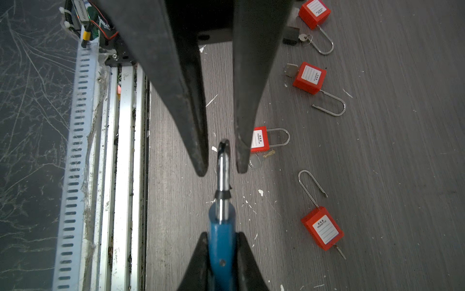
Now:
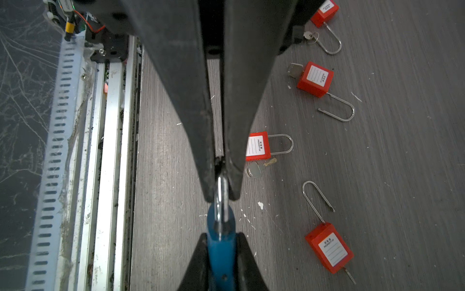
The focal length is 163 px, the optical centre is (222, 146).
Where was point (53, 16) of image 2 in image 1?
[69, 25]
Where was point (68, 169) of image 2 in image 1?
[88, 163]
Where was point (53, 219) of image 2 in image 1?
[77, 207]
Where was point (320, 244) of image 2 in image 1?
[314, 225]
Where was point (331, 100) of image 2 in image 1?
[324, 96]
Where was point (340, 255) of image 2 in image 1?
[332, 234]
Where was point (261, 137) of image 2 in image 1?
[260, 131]
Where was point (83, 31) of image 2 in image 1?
[97, 38]
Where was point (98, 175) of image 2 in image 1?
[114, 168]
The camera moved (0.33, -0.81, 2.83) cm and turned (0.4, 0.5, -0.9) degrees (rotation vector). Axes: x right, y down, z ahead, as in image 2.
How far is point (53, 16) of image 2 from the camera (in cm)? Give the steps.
Same point in image 1: (69, 25)
Lens distortion: small, but non-square pixels can throw off triangulation
Depth ~ 29.5 cm
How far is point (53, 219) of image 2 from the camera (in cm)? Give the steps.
Same point in image 1: (77, 207)
Lens distortion: small, but non-square pixels can throw off triangulation
Depth ~ 23.6 cm
